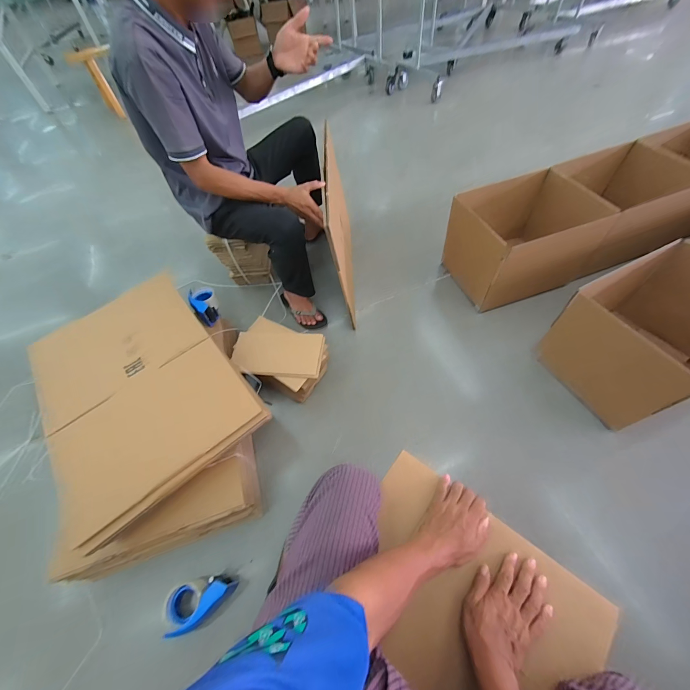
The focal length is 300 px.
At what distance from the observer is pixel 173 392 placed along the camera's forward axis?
2.752 feet

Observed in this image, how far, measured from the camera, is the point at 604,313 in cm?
74.7

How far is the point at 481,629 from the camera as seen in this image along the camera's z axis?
17.16 inches

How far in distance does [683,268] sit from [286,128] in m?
1.347

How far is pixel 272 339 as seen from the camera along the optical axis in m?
1.022

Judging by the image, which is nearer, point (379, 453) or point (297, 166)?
point (379, 453)

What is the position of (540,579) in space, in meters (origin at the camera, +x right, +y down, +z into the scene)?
(0.311, 0.374, 0.481)

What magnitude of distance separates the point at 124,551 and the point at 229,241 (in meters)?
0.961

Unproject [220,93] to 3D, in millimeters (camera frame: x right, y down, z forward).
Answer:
(-362, -732, 881)

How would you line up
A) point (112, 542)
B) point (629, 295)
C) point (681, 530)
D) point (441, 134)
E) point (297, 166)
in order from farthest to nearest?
point (441, 134), point (297, 166), point (629, 295), point (681, 530), point (112, 542)

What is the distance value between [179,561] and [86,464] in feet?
1.123

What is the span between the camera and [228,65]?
89.2cm

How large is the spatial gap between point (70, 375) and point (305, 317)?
0.713 meters

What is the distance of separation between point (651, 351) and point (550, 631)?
61.3 cm

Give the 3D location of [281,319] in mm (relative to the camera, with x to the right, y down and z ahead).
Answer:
(-256, -103, 1222)

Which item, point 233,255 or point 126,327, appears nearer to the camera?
point 126,327

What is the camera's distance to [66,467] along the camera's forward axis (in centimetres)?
68.1

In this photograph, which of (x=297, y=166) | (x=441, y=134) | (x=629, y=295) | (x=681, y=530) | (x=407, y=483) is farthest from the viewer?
(x=441, y=134)

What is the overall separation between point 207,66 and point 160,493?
3.613ft

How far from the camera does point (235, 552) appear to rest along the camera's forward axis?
0.787 meters

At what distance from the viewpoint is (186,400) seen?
33.04 inches

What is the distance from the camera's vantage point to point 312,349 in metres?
0.976

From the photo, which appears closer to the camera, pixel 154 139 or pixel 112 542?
pixel 112 542
